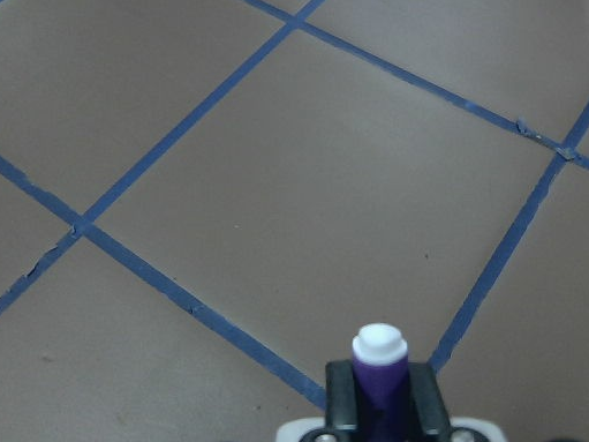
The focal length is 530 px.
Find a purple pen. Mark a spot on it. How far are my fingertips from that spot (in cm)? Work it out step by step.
Where the fingertips would meet: at (378, 395), depth ≈ 16.0 cm
Purple pen: at (378, 346), depth ≈ 13.7 cm
Forward = object depth − fingertip depth = 13.7 − 16.0 = -2.3 cm
Right of the fingertips ≈ -0.2 cm
Down from the fingertips ≈ -2.1 cm
Distance = √(forward² + right² + down²) = √((-2.3)² + (-0.2)² + (-2.1)²) = 3.1 cm
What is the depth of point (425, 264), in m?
0.346
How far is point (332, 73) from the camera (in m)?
0.431
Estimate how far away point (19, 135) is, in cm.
40.3
